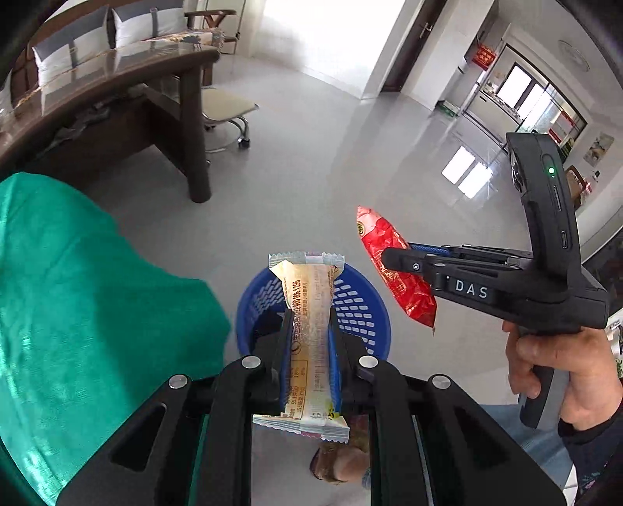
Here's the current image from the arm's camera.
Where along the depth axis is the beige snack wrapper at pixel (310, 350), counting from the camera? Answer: 0.10 meters
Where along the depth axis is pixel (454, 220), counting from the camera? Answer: 1.11 meters
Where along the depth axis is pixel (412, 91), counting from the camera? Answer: 2.30 meters
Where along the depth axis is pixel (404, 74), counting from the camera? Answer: 2.11 meters
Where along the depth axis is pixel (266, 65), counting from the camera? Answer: 1.71 meters
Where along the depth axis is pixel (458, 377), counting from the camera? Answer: 0.65 meters
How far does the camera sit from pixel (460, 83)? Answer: 2.41 meters
